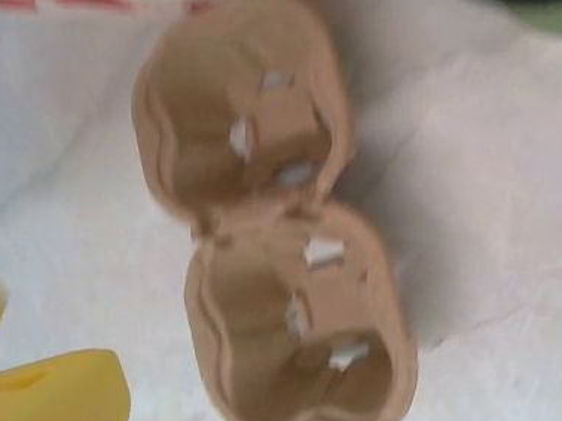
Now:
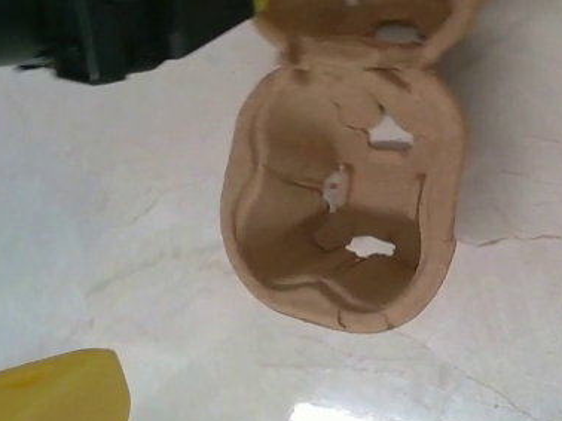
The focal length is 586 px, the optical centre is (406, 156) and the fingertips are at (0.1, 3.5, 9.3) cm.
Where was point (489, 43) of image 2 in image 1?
[382, 165]
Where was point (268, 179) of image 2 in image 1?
[235, 341]
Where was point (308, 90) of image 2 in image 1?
[236, 249]
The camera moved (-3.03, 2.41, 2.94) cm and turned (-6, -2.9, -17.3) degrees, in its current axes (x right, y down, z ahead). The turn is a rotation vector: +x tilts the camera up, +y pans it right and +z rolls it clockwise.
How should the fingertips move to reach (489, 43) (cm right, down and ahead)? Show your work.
In image 1: (382, 165)
Lens distortion: small
Corrected for the turn = (382, 165) rotated by (6, 2.9, 17.3) degrees = (419, 101)
Disparity in x = 419 − 489 = -70 px
Pixels from centre = 419 − 406 = 13 px
Depth = (focal length × move right − pixels from centre × move ahead) / disparity = (586 × (-3.03) − 13 × 2.94) / (-70) = (-1775.58 − 38.22) / (-70) = -1813.8 / (-70) = 25.9 cm
Right of the camera = (x − centre x) × depth / focal length = (489 − 406) × 25.9 / 586 = 3.7 cm
Down from the camera = (y − centre y) × depth / focal length = (43 − 156) × 25.9 / 586 = -5.0 cm
Offset = (right, down, depth) − fingertips = (3.7, -5.0, 25.9) − (0.1, 3.5, 9.3) = (3.6, -8.5, 16.6) cm
Between the fingers? no
